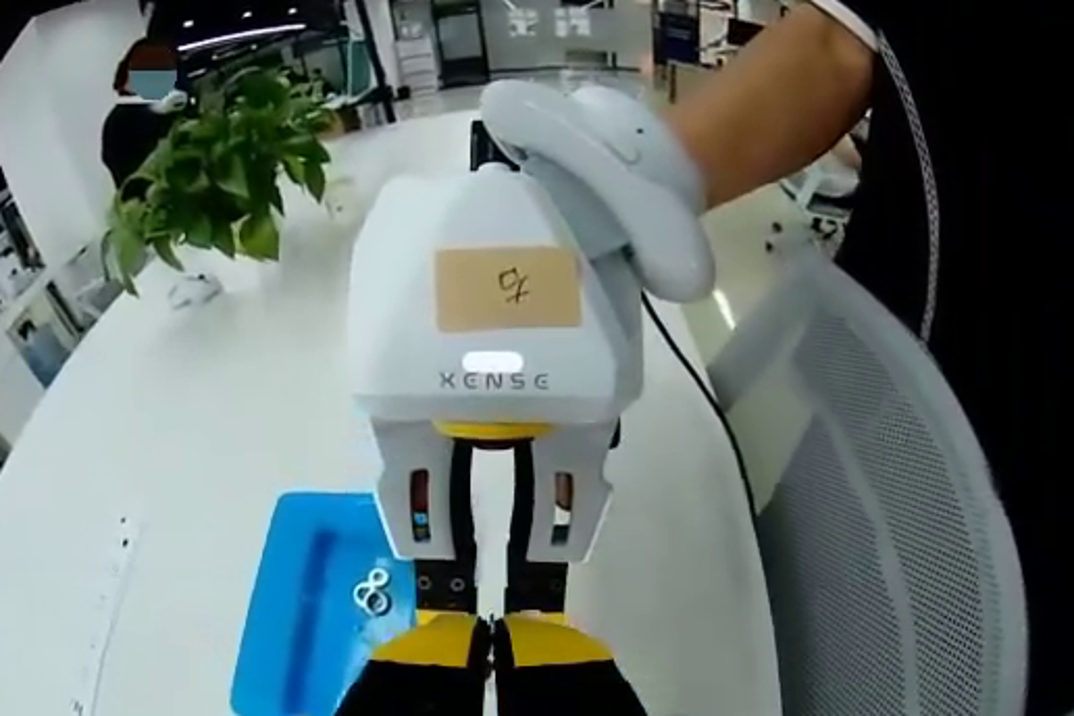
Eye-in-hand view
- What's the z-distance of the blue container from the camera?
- 10.7 inches
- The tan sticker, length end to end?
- 1.0 inches
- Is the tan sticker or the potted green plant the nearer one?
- The tan sticker
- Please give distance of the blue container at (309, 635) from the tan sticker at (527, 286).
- 11.8 inches
